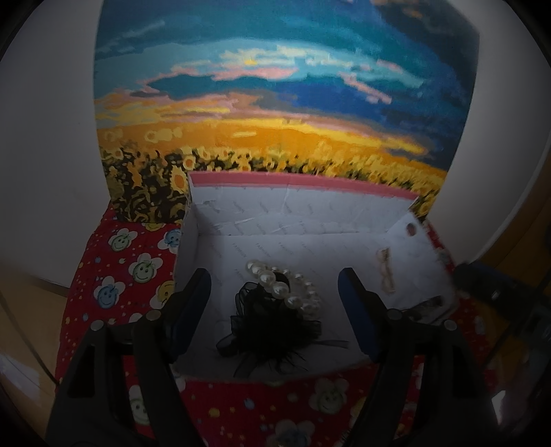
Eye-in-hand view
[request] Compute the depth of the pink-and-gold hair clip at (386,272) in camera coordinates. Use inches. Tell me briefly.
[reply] Roughly 9.0 inches from the viewpoint.
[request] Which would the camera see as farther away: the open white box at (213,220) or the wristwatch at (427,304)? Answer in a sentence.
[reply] The open white box is further away.
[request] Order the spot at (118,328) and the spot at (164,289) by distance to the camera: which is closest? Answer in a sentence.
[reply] The spot at (118,328) is in front.
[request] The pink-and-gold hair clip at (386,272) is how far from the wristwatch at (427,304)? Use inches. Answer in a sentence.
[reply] My estimate is 3.4 inches.
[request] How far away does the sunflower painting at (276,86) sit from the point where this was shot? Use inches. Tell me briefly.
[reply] 6.6 inches from the camera.
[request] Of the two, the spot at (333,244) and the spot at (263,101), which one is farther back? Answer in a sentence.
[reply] The spot at (333,244) is further away.
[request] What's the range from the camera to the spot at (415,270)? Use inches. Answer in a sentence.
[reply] Its depth is about 9.1 inches.
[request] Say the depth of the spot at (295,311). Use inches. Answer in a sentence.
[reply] I'd estimate 5.9 inches.
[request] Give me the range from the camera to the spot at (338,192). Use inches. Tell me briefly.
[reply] Maybe 8.5 inches.
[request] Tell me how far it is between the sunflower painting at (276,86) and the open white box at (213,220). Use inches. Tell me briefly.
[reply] Around 6.1 inches.
